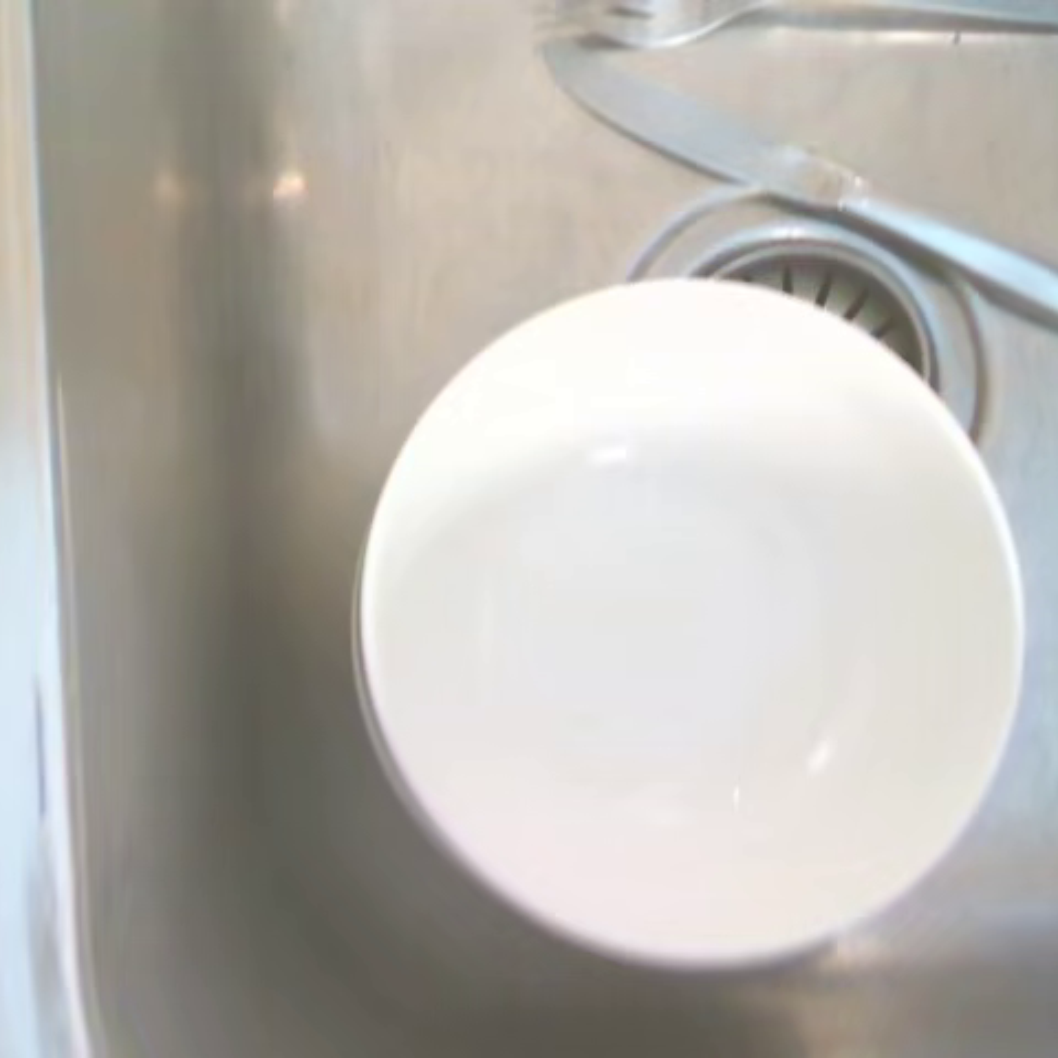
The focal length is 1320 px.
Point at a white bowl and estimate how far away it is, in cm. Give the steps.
Location: (691, 600)
Edge pixels: (452, 382), (934, 864)
Apparent size = √((934 − 452)² + (864 − 382)²) = 682 px
Physical size ≈ 15.9 cm
Depth = focal length × physical size / apparent size = 1320 × 15.9 / 682 = 30.8 cm
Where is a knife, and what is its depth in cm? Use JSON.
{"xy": [662, 120], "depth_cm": 42.4}
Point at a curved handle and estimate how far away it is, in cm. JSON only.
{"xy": [1015, 276], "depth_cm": 42.4}
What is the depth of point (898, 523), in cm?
32.9
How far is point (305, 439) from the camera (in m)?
0.414
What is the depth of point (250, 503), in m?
0.408
